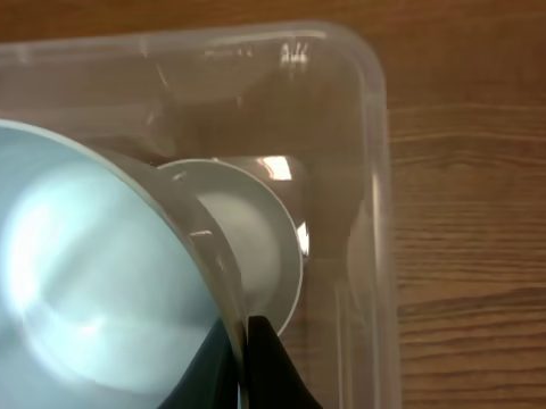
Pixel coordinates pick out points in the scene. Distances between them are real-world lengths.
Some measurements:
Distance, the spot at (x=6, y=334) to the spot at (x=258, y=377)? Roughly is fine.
11 cm

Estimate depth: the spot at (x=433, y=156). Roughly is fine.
27 cm

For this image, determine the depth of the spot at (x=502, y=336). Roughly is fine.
25 cm

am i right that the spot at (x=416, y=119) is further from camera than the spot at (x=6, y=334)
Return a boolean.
true

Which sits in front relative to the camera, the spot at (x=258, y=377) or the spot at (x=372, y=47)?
the spot at (x=258, y=377)

